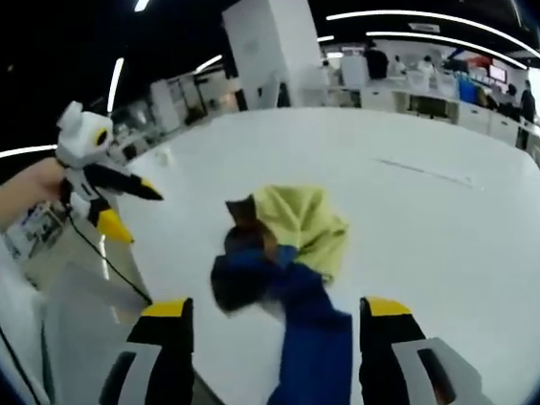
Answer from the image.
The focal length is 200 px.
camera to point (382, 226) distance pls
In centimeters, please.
29.5
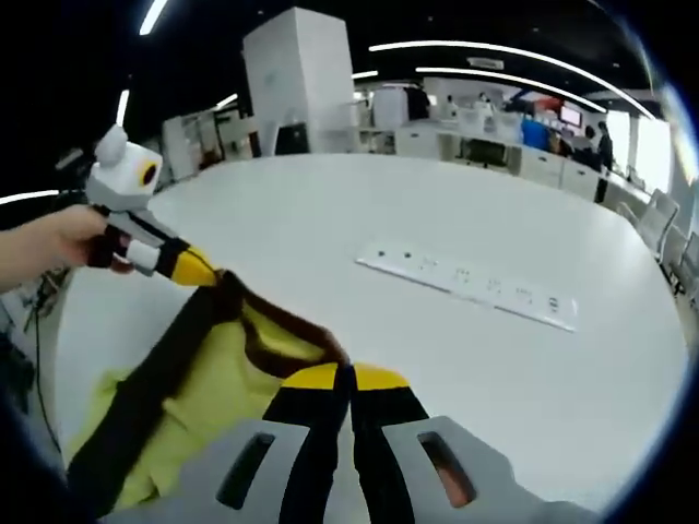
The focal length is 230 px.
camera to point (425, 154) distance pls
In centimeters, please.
186.2
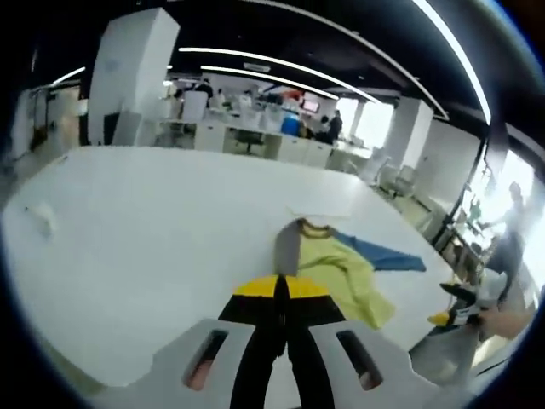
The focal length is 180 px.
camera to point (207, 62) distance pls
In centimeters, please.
465.7
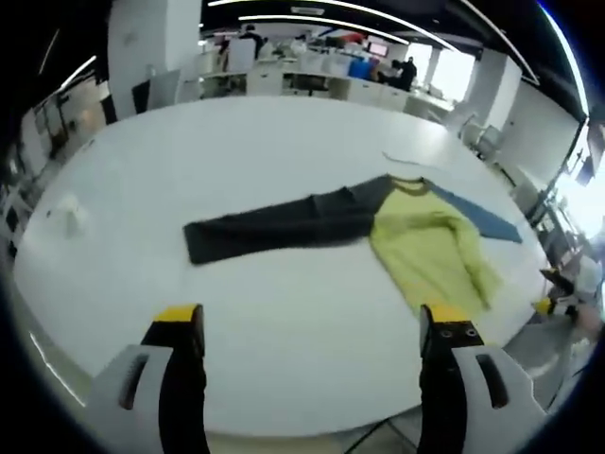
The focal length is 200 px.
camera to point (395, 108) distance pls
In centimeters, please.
210.2
